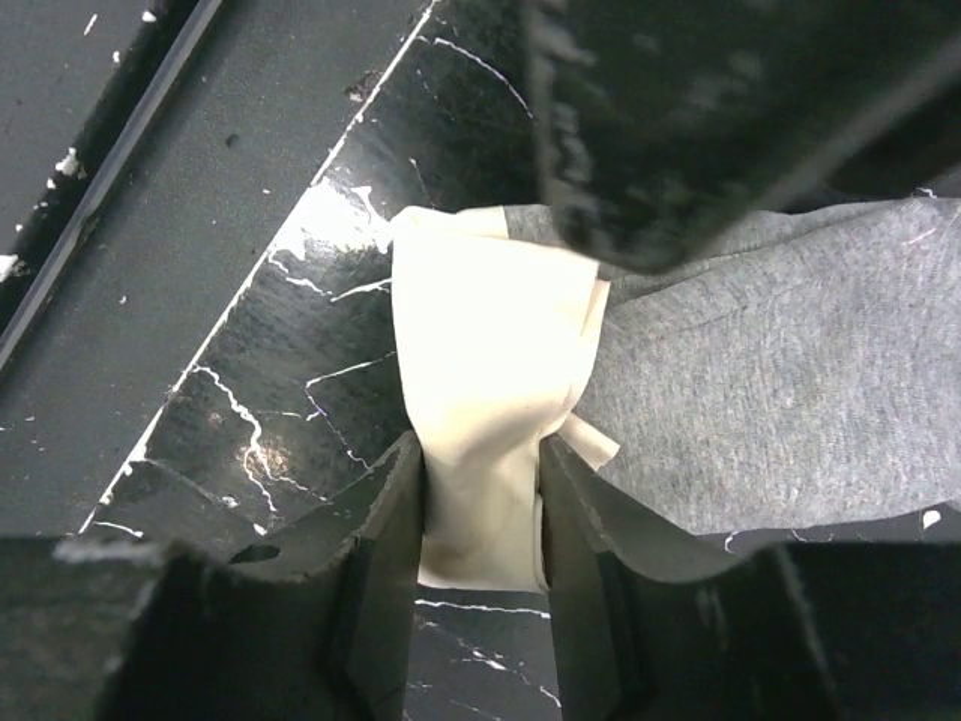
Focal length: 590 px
The approach-axis offset between the TCP and the grey cloth @ (775,386) is 0.3 inches.
The left-right offset of the grey cloth @ (775,386) with respect to the end effector is 2.9 inches to the right.
